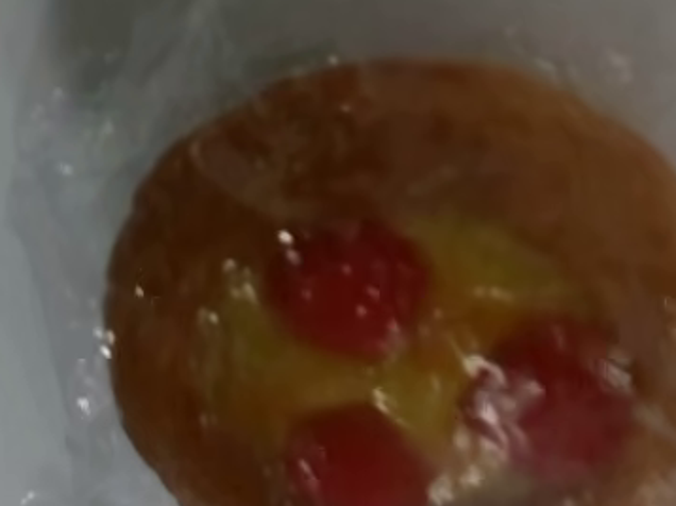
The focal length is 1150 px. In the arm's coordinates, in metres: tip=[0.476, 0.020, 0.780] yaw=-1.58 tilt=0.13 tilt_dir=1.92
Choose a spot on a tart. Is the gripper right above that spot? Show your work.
Tart: at (427, 337)
Where the gripper would land: (336, 419)
Error right in the image ≈ 0.010 m
Error up in the image ≈ 0.011 m
Image right, in the arm's axes = (cos(yaw), sin(yaw)) = (cos(-1.58), sin(-1.58)) = (-0.009, -1.000)
Image up, in the arm's axes = (-sin(yaw), cos(yaw)) = (1.000, -0.009)
Move = error right × image right + error up × image up = 0.010 × (-0.009, -1.000) + 0.011 × (1.000, -0.009) = (0.011, -0.010) m
Target = tip + move = (0.476, 0.020) + (0.011, -0.010) = (0.487, 0.010) m
Length of the move = √(0.011² + (-0.010)²) = 0.015 m
Lined up (within 0.02 m)? 0.015 < 0.02, so yes
